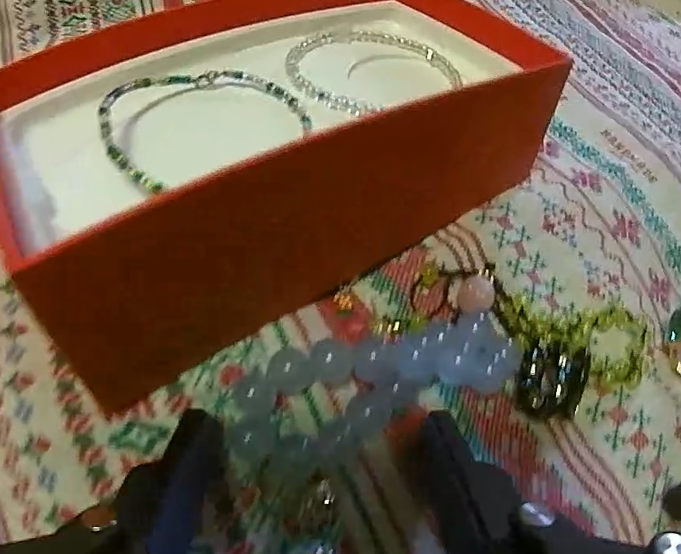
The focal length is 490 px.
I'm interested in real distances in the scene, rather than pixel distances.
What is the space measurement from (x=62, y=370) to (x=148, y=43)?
0.110m

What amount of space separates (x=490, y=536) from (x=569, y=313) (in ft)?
0.334

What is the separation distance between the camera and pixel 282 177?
10.0cm

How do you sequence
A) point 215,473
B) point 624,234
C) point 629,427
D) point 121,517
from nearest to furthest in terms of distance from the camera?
point 121,517 → point 215,473 → point 629,427 → point 624,234

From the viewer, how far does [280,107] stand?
0.469ft

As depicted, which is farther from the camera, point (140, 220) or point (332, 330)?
point (332, 330)

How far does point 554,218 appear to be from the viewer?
0.178 m

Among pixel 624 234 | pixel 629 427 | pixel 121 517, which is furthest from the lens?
pixel 624 234

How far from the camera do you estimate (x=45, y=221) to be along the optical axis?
0.102 m

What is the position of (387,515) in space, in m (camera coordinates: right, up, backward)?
(0.012, -0.058, -0.109)

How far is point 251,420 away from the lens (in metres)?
0.121

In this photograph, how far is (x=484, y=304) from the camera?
0.151 metres

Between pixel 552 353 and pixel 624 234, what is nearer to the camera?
pixel 552 353

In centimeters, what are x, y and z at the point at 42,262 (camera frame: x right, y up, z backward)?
(-5.1, 0.3, -7.3)

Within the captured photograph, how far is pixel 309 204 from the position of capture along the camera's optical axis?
0.368 feet

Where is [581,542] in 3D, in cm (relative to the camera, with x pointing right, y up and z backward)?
(4.2, -4.4, -6.7)

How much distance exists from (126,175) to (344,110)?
6.9cm

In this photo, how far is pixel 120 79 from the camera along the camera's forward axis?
0.139 meters

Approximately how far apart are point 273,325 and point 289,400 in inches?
0.93

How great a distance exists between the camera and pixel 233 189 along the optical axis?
93 millimetres

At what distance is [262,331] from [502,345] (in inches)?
2.81

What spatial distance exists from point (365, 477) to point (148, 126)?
113 mm

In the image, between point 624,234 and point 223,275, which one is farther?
point 624,234
